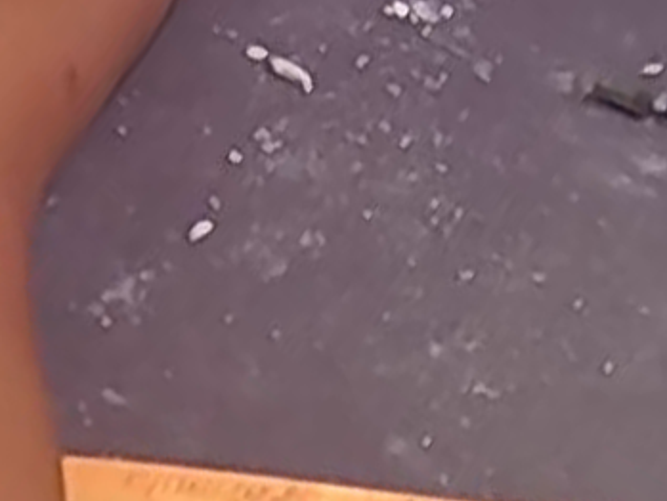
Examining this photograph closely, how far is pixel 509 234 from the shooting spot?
30.5 centimetres

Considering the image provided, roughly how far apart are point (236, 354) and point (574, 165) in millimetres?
89

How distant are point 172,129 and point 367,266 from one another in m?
0.059

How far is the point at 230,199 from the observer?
1.019ft

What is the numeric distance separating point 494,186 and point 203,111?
67 millimetres

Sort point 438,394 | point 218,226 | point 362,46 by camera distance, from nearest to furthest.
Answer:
point 438,394
point 218,226
point 362,46

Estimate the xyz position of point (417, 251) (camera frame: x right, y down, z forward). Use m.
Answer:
(0.017, 0.000, 0.303)

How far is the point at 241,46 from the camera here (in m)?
0.345

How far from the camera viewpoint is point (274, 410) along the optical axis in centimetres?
27.2

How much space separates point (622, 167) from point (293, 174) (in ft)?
0.234

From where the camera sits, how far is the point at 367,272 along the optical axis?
298mm

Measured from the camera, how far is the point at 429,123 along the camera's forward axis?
0.327 meters

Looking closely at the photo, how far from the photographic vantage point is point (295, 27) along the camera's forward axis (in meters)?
0.349

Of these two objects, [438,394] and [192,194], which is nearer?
[438,394]

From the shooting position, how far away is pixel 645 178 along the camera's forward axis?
31.7cm

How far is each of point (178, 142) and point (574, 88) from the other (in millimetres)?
90

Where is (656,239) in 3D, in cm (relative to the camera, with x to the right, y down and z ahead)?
(6.7, -0.2, 30.5)

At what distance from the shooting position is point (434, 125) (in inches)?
12.88

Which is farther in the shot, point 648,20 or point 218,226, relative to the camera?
point 648,20

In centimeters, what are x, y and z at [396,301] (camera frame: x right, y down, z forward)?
(1.2, 1.0, 29.2)

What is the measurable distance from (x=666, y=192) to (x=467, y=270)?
0.164 feet

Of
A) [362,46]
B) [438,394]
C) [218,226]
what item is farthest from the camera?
[362,46]
